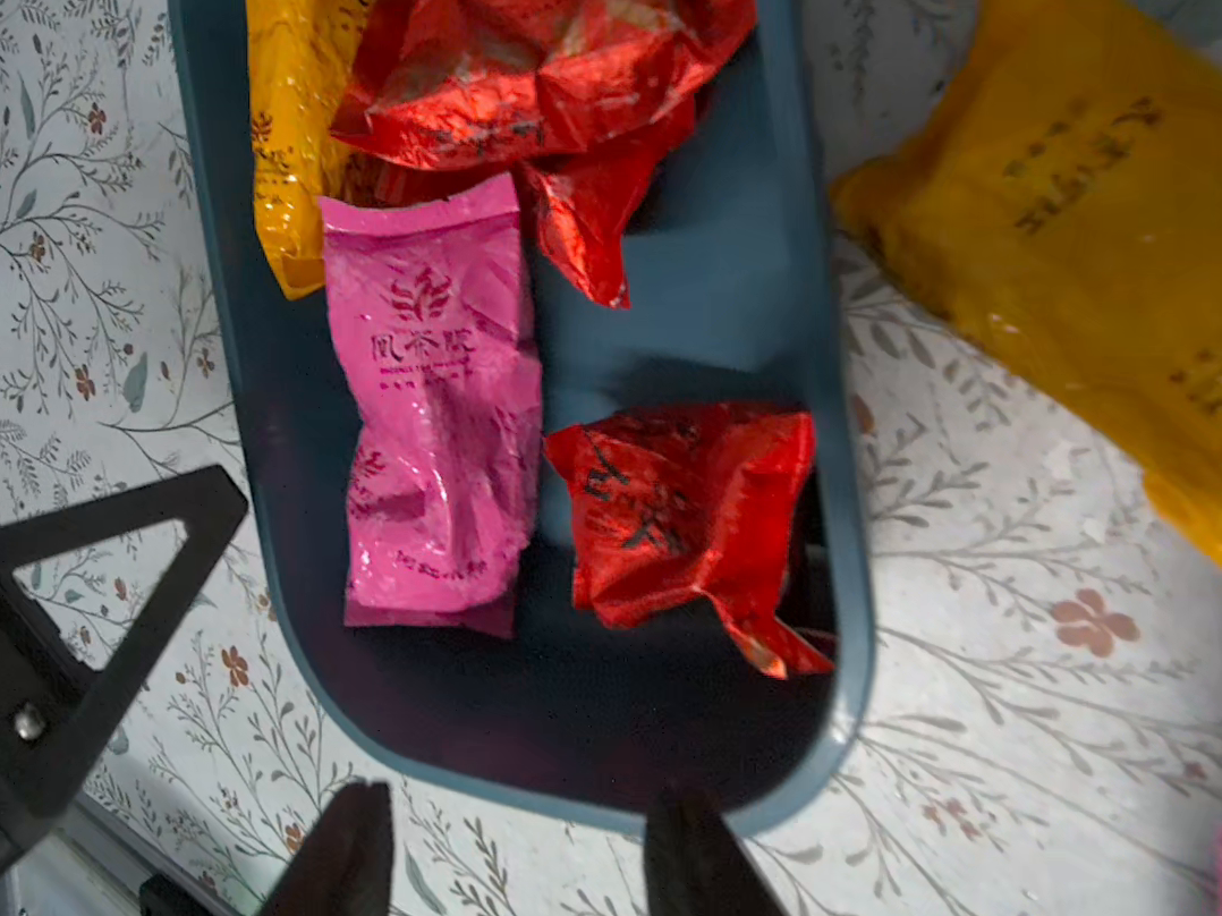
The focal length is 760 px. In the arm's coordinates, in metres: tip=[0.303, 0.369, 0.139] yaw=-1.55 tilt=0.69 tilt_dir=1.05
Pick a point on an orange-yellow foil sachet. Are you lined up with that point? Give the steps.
Orange-yellow foil sachet: at (1212, 285)
Going straight down, the gripper lands at: (760, 596)
Gap right in the picture ≈ 0.068 m
Gap up in the picture ≈ 0.063 m
Picture right, in the arm's axes = (cos(yaw), sin(yaw)) = (cos(-1.55), sin(-1.55)) = (0.021, -1.000)
Picture up, in the arm's axes = (-sin(yaw), cos(yaw)) = (1.000, 0.021)
Move = gap right × picture right + gap up × picture up = 0.068 × (0.021, -1.000) + 0.063 × (1.000, 0.021) = (0.064, -0.067) m
Goal = tip + move = (0.303, 0.369) + (0.064, -0.067) = (0.367, 0.302) m
Distance to move = √(0.064² + (-0.067)²) = 0.093 m
Lined up (within 0.02 m)? 0.093 ≥ 0.02, so no
